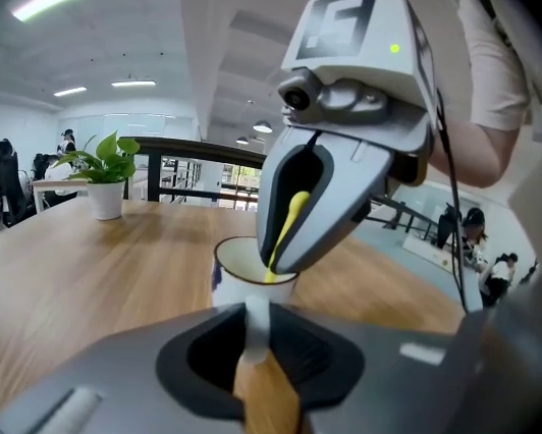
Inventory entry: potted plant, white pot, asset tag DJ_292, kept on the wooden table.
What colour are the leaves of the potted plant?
Green
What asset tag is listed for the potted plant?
DJ_292
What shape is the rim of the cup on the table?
The rim of the cup is round.
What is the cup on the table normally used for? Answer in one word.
Drinking
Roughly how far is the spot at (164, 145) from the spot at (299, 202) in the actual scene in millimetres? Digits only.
770
